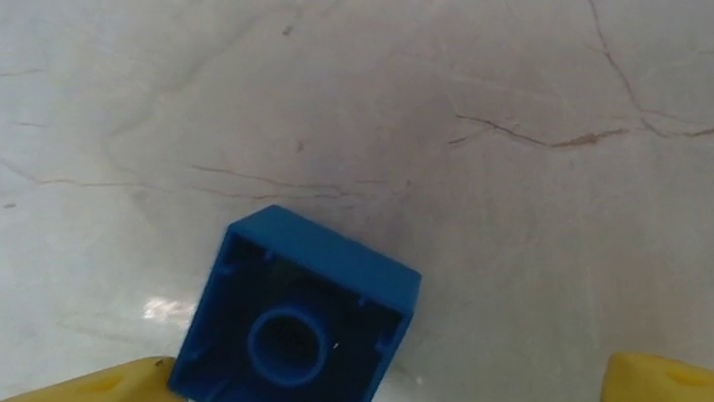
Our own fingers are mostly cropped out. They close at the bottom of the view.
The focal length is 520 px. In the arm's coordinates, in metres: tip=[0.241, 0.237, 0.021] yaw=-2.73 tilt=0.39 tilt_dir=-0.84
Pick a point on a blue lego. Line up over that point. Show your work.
Blue lego: pixel (305, 311)
Spot straight below the gripper: (392, 382)
Error right in the picture ≈ -0.012 m
Error up in the picture ≈ 0.016 m
Picture right, in the arm's axes = (cos(yaw), sin(yaw)) = (cos(-2.73), sin(-2.73)) = (-0.916, -0.400)
Picture up, in the arm's axes = (-sin(yaw), cos(yaw)) = (0.400, -0.916)
Move = error right * picture right + error up * picture up = -0.012 * (-0.916, -0.400) + 0.016 * (0.400, -0.916) = (0.017, -0.010) m
Target = tip + move = (0.241, 0.237) + (0.017, -0.010) = (0.258, 0.227) m
Length of the move = sqrt(0.017^2 + (-0.010)^2) = 0.01972 m
Already lined up (within 0.02 m)? 0.01972 < 0.02, so yes
